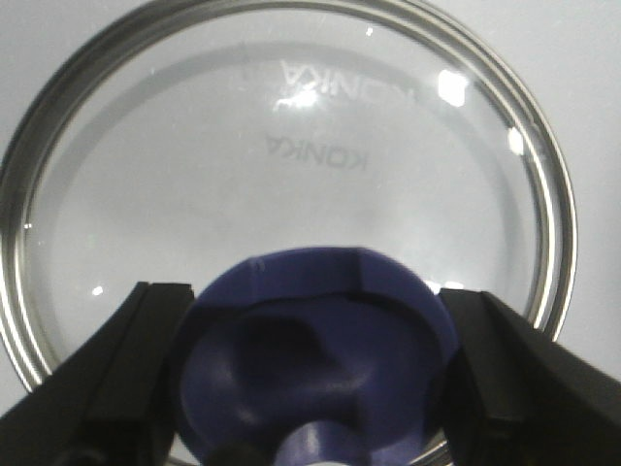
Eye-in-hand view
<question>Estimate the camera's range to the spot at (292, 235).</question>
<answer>164 millimeters</answer>
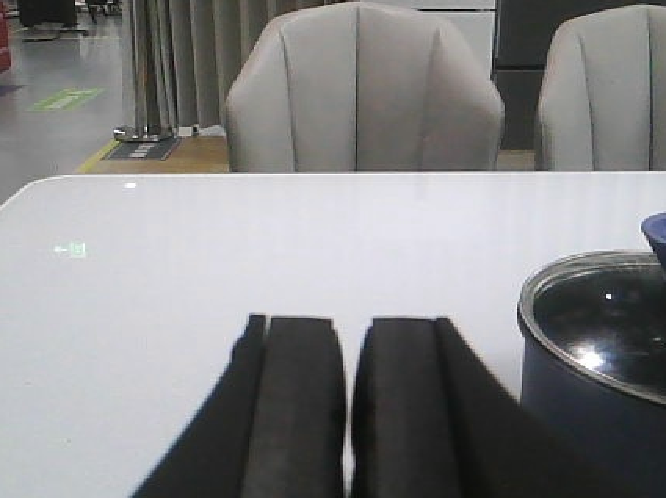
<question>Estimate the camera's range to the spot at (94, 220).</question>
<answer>790 millimeters</answer>
